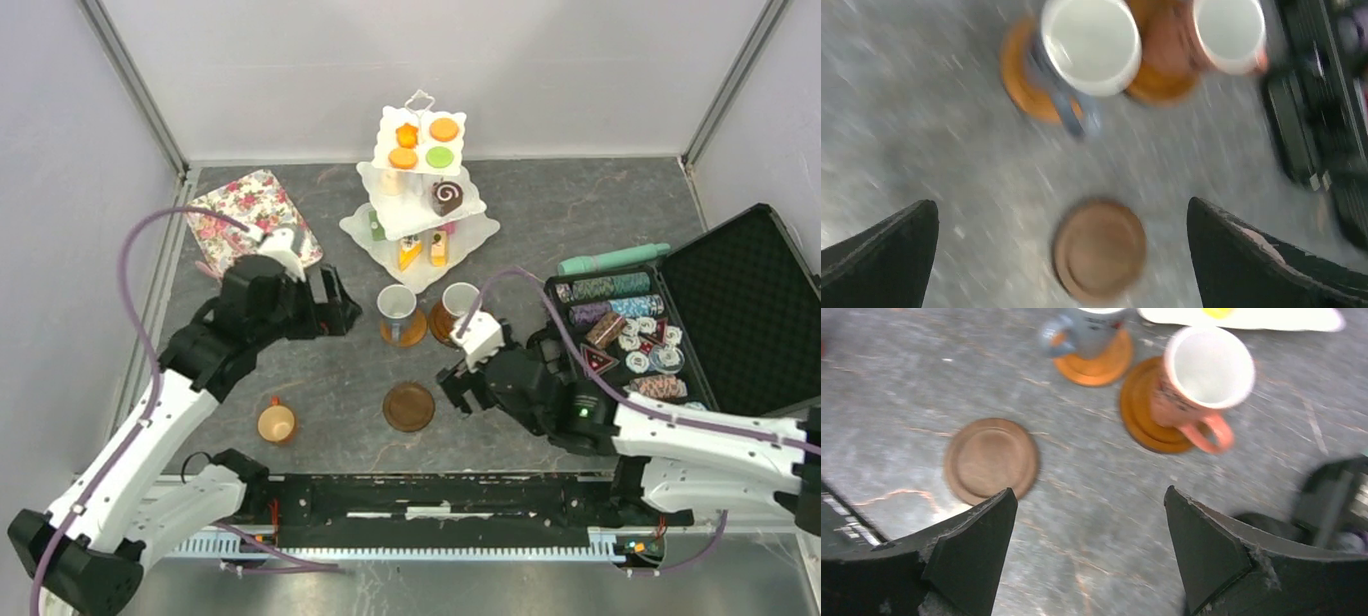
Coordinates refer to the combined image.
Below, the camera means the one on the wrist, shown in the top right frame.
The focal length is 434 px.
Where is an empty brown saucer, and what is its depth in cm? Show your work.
Position in the image: (1099, 250)
Edge pixels: (1099, 198), (1099, 304)
Size in pixels = 304 - 198 = 106 px
Physical size ~ 9.2 cm
Distance = focal length * physical size / size in pixels = 434 * 9.2 / 106 = 37.7 cm
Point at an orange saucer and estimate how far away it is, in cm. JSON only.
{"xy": [1019, 72], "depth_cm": 35.1}
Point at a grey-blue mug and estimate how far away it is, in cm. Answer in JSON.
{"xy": [1093, 39], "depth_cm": 29.5}
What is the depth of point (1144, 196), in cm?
39.9
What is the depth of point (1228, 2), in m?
0.327
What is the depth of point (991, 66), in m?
0.348
